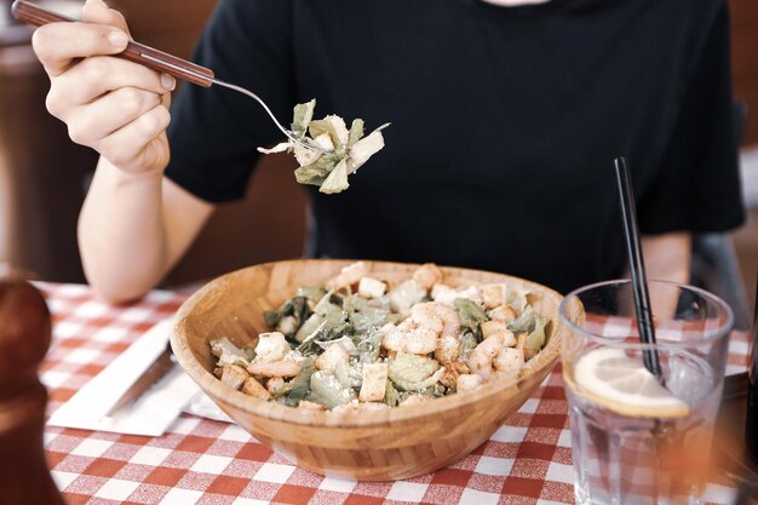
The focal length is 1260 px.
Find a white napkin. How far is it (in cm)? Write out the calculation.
Position in the image: (120, 383)
Edges: (51, 425), (179, 367)
Size in pixels = sqrt((179 - 51)^2 + (425 - 367)^2) = 141 px
True size: about 9.6 cm
Distance = focal length * true size / size in pixels = 1260 * 9.6 / 141 = 85.8 cm
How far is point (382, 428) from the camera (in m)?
0.68
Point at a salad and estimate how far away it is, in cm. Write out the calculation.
Position in the image: (384, 342)
Edges: (217, 363), (549, 322)
Size in pixels = sqrt((549 - 217)^2 + (363 - 322)^2) = 335 px
True size: about 20.7 cm
Distance = focal length * true size / size in pixels = 1260 * 20.7 / 335 = 77.9 cm
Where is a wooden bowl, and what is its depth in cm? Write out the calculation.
Position in the image: (352, 431)
Edges: (171, 340), (516, 409)
Size in pixels = sqrt((516 - 171)^2 + (409 - 340)^2) = 352 px
True size: about 19.8 cm
Distance = focal length * true size / size in pixels = 1260 * 19.8 / 352 = 70.9 cm
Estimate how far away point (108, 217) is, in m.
1.00
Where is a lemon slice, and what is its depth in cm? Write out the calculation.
Position in the image: (622, 385)
Edges: (566, 367), (688, 413)
Size in pixels = sqrt((688 - 566)^2 + (413 - 367)^2) = 130 px
True size: about 6.8 cm
Distance = focal length * true size / size in pixels = 1260 * 6.8 / 130 = 65.9 cm
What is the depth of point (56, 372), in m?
0.92
